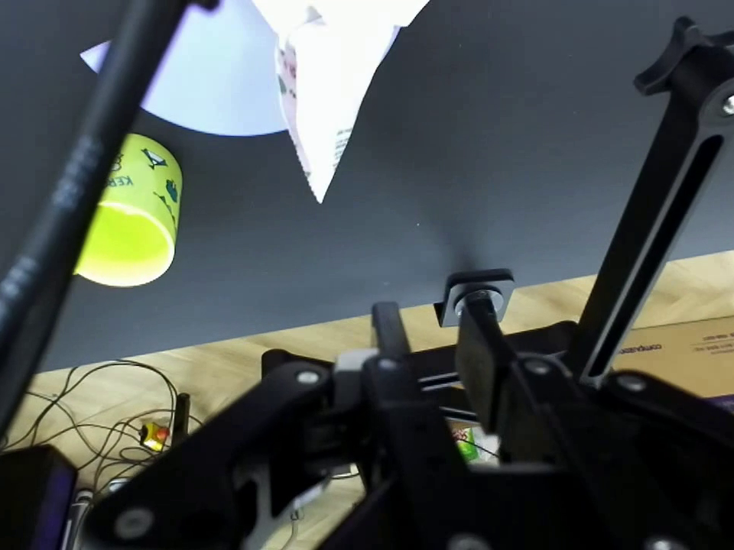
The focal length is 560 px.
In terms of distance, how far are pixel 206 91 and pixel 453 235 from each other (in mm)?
287

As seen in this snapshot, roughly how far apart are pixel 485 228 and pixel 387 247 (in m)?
0.104

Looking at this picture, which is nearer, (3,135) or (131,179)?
(131,179)

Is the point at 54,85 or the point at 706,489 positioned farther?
the point at 54,85

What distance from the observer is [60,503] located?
214.2 cm

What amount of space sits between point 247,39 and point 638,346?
2017 mm

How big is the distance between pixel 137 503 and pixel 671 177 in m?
0.266

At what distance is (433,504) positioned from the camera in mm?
77

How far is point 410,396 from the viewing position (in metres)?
0.112

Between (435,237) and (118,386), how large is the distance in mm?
1715

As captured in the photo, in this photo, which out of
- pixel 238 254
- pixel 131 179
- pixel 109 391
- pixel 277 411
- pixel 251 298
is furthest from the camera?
pixel 109 391

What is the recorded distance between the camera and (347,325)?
186.7 cm

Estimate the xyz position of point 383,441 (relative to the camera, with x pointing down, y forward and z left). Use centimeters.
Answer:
(2.9, 9.7, -0.3)

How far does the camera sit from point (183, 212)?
51.8 centimetres

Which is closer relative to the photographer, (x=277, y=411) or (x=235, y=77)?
(x=277, y=411)

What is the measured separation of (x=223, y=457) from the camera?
93 millimetres

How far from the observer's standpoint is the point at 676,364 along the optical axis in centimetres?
200.8

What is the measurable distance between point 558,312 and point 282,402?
196.3 cm

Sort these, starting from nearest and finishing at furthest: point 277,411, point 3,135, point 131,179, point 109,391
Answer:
point 277,411
point 131,179
point 3,135
point 109,391

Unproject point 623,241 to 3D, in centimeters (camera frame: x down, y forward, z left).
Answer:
(-1.8, 31.5, -13.9)

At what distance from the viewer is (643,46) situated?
474 millimetres

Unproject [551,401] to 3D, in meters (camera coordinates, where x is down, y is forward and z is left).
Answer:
(0.025, 0.111, -0.036)

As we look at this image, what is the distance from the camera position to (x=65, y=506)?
219.3cm
